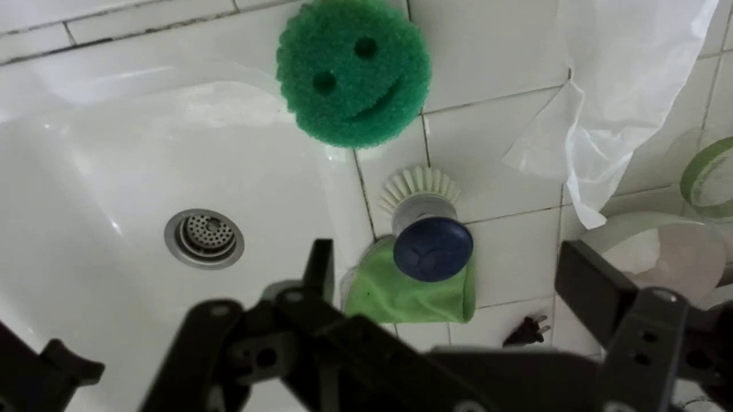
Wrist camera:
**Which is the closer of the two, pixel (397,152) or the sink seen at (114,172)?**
pixel (397,152)

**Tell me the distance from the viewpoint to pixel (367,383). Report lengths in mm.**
82 millimetres

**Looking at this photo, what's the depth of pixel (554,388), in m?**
0.085 metres

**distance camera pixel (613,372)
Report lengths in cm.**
7.8 centimetres

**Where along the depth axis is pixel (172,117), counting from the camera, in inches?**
20.1 inches

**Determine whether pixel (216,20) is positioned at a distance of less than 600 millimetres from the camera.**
yes

